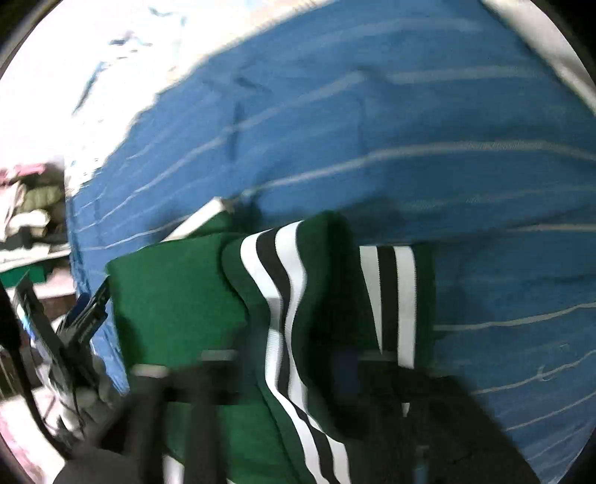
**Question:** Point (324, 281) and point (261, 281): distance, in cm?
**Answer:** ~3 cm

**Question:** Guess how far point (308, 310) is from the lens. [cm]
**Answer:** Its depth is about 9 cm.

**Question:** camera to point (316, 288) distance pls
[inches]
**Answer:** That's 3 in.

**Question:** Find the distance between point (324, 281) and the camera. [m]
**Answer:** About 0.08 m from the camera.

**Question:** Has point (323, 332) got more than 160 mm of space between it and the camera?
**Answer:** No

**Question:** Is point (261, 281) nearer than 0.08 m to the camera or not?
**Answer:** No

